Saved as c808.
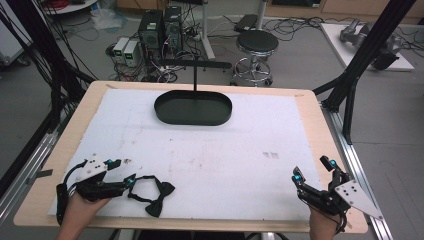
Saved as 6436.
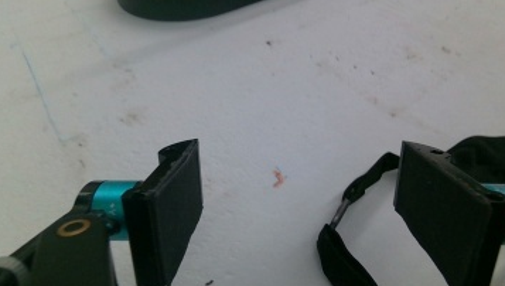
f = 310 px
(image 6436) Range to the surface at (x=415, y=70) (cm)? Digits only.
23.0
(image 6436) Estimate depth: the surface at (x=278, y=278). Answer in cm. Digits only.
13.5
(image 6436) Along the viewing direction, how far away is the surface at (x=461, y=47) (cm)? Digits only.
24.8
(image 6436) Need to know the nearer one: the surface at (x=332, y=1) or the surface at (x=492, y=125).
surface at (x=492, y=125)
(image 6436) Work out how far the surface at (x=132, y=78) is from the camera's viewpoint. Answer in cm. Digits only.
23.6
